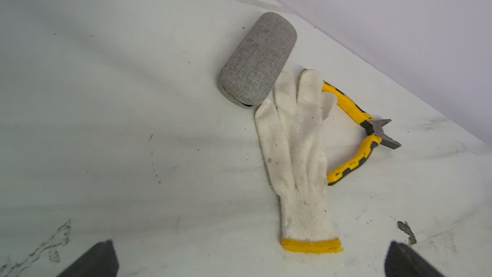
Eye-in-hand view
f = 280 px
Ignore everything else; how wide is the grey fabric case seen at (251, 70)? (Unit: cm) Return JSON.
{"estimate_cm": 5.6}
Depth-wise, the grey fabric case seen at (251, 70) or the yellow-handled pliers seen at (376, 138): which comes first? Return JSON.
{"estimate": "grey fabric case"}
